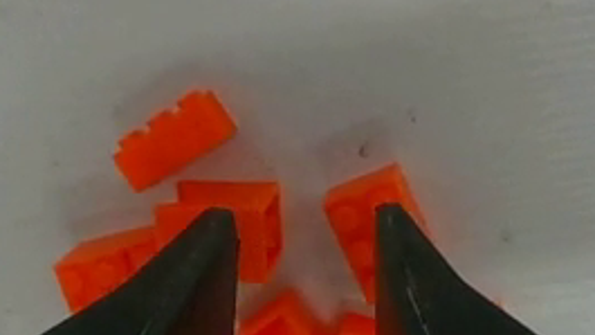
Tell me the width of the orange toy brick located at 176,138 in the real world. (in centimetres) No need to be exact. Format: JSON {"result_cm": 1}
